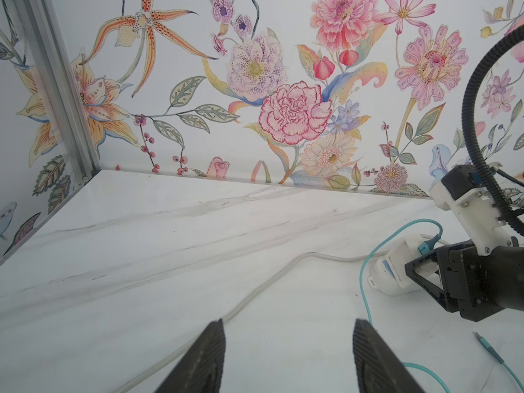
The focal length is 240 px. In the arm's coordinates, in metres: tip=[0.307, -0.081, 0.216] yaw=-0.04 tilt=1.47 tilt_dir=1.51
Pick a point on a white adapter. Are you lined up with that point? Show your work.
White adapter: pixel (388, 279)
Going straight down, the gripper lands: below the picture
Gap right in the picture ~ 0.176 m
Gap up in the picture ~ 0.186 m
Picture right, in the arm's axes = (cos(yaw), sin(yaw)) = (cos(-0.04), sin(-0.04)) = (0.999, -0.040)
Picture up, in the arm's axes = (-sin(yaw), cos(yaw)) = (0.040, 0.999)
Move = gap right * picture right + gap up * picture up = 0.176 * (0.999, -0.040) + 0.186 * (0.040, 0.999) = (0.183, 0.179) m
New position = tip + move = (0.307, -0.081) + (0.183, 0.179) = (0.490, 0.098) m
Length of the move = sqrt(0.183**2 + 0.179**2) = 0.256 m
Lined up (within 0.02 m)? 0.256 >= 0.02, so no
